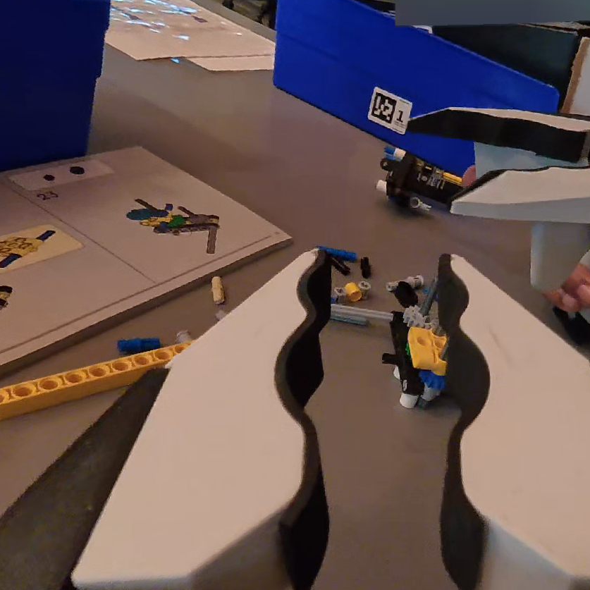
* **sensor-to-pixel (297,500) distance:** 2.9 inches
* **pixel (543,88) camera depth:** 16.4 inches
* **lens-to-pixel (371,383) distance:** 10.2 inches
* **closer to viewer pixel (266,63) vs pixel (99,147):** pixel (99,147)
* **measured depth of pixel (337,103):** 21.5 inches
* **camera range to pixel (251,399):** 3.5 inches
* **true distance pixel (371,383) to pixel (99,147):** 9.5 inches
